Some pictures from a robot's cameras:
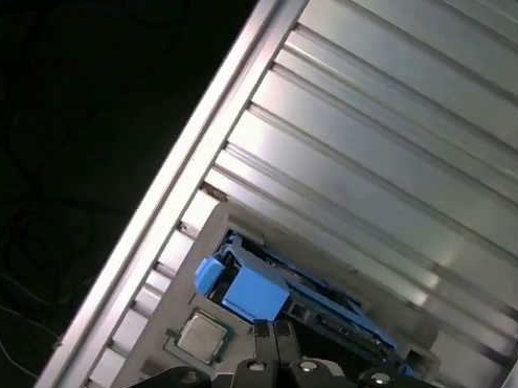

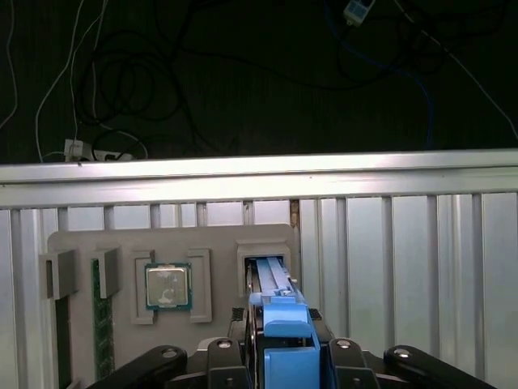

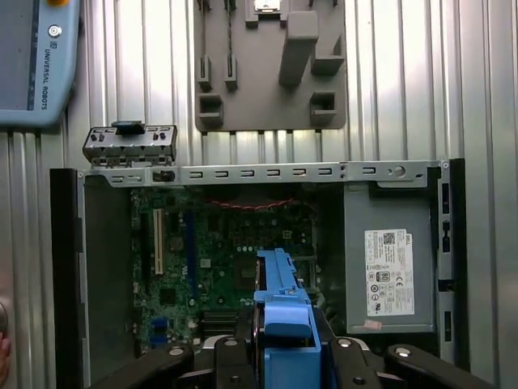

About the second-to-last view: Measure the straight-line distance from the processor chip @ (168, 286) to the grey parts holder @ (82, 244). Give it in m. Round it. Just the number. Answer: 0.08
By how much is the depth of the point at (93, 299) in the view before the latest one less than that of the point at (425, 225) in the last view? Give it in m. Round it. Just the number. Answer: 0.05
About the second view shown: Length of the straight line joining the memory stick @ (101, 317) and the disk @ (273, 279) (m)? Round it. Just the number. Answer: 0.16
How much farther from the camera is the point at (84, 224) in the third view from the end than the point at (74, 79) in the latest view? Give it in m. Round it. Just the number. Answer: 0.75
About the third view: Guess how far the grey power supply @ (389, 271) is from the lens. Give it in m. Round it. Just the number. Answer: 0.29
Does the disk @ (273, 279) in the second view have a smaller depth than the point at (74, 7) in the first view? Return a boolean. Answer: True
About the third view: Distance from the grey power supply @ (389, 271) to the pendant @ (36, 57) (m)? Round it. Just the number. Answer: 0.50
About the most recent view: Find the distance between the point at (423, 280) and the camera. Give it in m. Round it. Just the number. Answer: 0.29
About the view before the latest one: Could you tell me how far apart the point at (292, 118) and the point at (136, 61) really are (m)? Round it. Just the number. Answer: 0.57
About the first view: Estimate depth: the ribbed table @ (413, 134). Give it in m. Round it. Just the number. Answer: 0.36
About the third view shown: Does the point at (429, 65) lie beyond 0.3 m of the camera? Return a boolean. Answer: True
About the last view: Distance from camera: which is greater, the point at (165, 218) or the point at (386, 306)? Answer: point at (165, 218)
